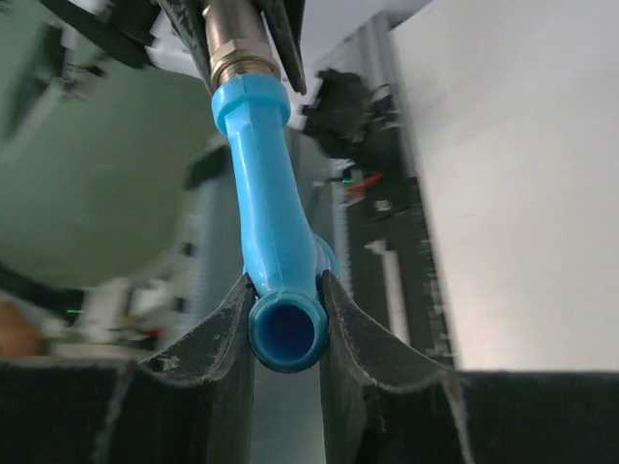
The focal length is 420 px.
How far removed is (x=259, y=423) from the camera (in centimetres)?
55.1

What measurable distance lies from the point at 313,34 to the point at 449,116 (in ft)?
1.16

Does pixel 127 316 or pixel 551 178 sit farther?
pixel 127 316

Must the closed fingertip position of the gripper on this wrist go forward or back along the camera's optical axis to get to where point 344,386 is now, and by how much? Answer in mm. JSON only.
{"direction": "back", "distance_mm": 70}

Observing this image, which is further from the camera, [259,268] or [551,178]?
[551,178]

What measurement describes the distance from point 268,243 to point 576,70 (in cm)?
46.8

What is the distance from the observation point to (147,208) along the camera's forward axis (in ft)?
6.00

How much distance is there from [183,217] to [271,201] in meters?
0.88

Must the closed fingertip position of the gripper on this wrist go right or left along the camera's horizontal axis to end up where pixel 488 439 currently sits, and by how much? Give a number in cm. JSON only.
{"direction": "right", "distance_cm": 2.1}

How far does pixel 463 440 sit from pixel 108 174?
1851 mm

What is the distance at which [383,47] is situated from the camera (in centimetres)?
68.1

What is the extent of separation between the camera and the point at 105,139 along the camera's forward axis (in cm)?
155.4

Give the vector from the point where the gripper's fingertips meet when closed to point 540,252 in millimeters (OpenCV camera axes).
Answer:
(224, 3, 249)

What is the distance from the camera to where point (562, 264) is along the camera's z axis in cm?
38.2

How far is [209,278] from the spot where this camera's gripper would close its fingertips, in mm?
657

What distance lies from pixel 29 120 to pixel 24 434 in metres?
0.84

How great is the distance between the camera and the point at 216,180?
35.81 inches

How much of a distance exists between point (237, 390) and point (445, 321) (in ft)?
1.27

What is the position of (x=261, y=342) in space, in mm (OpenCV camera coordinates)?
(-12, 27, 103)

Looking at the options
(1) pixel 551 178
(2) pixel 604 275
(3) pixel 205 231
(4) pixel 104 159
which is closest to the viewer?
(2) pixel 604 275

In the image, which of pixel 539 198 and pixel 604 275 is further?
pixel 539 198

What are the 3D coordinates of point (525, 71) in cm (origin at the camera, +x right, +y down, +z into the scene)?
(24.8, -18.5, 48.5)

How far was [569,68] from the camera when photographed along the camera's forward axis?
1.473 feet

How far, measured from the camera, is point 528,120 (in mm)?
459

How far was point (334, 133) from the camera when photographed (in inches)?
19.14

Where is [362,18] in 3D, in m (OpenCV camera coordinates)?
(0.092, -0.377, 0.737)

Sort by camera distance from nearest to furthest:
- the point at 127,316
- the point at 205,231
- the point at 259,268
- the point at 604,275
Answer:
the point at 259,268, the point at 604,275, the point at 205,231, the point at 127,316
